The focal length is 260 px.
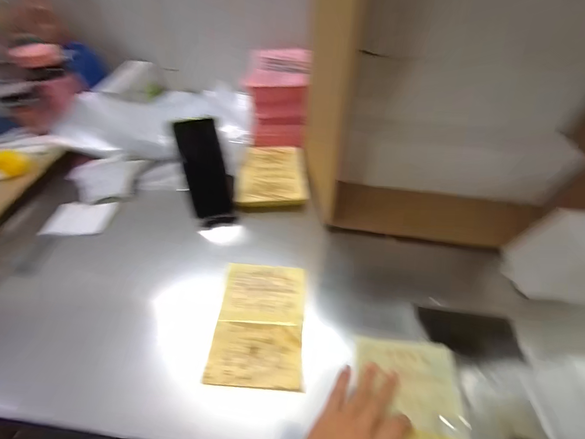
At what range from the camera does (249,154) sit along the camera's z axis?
0.54 meters

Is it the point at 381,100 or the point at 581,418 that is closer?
the point at 581,418

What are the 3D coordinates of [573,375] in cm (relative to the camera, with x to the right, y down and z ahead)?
(27.9, 15.5, 26.2)

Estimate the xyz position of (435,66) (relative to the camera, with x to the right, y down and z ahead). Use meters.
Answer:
(0.209, -0.224, 0.385)

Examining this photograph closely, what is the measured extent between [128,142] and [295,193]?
1.226ft

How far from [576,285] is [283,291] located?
39.1 cm

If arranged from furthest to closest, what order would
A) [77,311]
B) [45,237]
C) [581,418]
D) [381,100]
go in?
1. [77,311]
2. [45,237]
3. [381,100]
4. [581,418]

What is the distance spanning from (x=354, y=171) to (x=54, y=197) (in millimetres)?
564

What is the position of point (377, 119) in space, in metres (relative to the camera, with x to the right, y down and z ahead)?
(0.136, -0.159, 0.421)

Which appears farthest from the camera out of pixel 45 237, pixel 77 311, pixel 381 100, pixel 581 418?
pixel 77 311

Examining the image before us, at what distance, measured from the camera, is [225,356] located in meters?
0.33

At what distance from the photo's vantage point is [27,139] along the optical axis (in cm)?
54.0

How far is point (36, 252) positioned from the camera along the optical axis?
0.46 meters

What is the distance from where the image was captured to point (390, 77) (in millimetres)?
407

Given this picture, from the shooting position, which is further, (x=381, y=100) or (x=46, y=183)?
(x=46, y=183)

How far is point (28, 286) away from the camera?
46.3 centimetres

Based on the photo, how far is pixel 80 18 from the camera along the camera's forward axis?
0.58 m

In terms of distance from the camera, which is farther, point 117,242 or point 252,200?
point 117,242

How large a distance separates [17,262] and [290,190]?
18.81 inches

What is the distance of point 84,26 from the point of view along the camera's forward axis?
597mm

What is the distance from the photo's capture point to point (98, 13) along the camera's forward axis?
1.998ft

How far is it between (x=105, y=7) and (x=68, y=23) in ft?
0.32

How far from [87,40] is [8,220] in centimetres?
45.3
